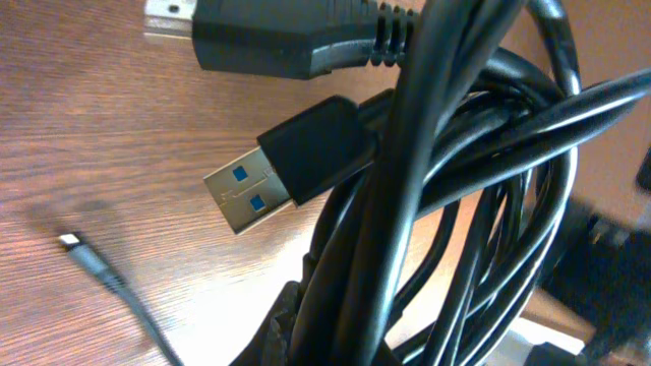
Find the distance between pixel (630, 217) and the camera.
approx. 72 centimetres
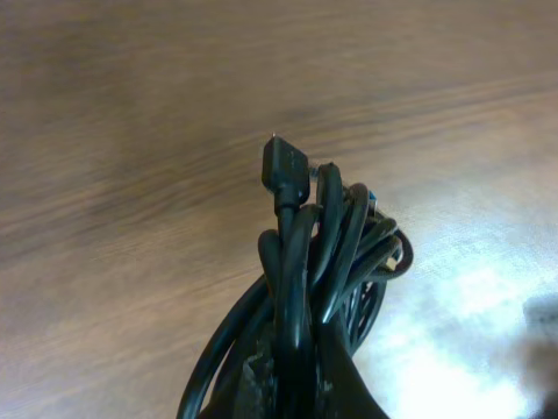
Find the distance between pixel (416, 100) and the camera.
approx. 33 centimetres
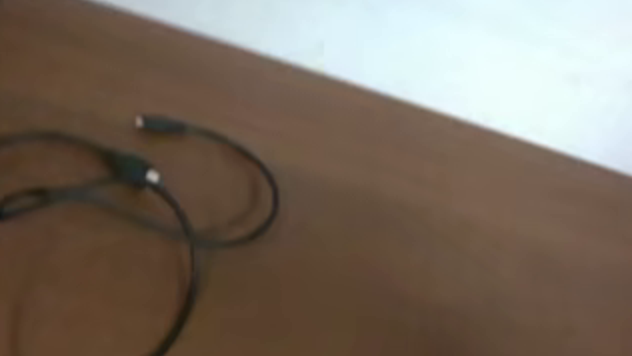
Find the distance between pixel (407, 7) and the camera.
approx. 64 centimetres
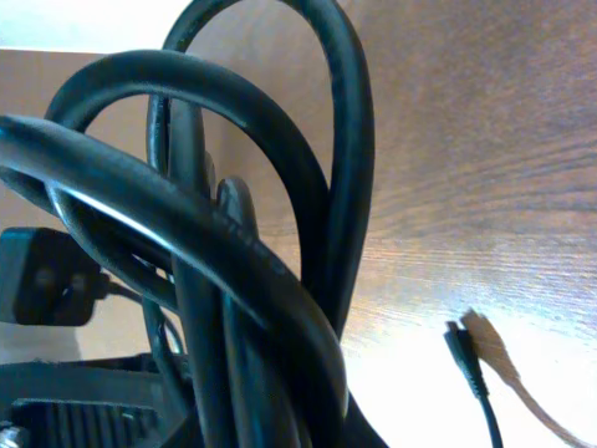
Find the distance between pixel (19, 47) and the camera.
approx. 74 centimetres
